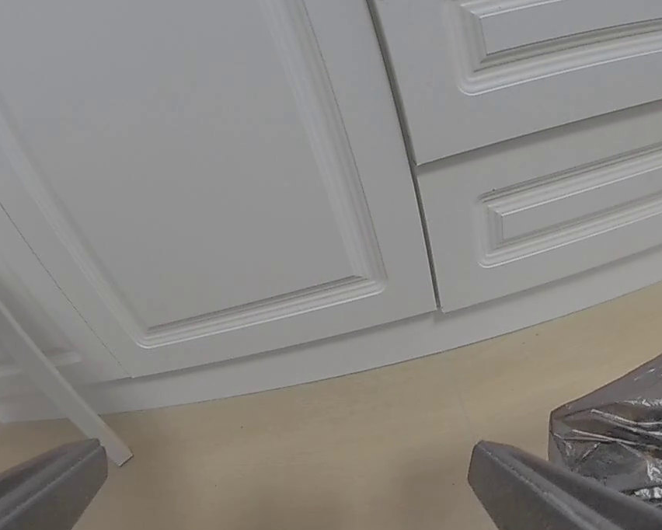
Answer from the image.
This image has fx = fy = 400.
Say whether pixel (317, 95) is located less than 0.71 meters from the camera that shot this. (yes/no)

Yes

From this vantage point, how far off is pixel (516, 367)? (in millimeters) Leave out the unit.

452

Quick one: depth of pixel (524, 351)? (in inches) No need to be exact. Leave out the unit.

18

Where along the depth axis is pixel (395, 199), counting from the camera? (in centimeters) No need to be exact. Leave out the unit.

36

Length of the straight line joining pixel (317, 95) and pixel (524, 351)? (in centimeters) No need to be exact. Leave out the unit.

38

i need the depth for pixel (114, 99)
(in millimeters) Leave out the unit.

290

